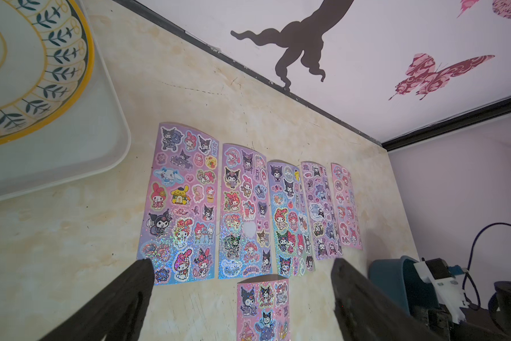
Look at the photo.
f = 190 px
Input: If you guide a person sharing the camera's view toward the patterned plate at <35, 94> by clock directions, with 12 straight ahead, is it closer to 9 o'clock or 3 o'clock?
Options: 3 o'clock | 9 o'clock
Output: 9 o'clock
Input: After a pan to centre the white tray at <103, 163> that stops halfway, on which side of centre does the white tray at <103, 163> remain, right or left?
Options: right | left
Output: left
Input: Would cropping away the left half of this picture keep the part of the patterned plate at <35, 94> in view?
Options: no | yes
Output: no
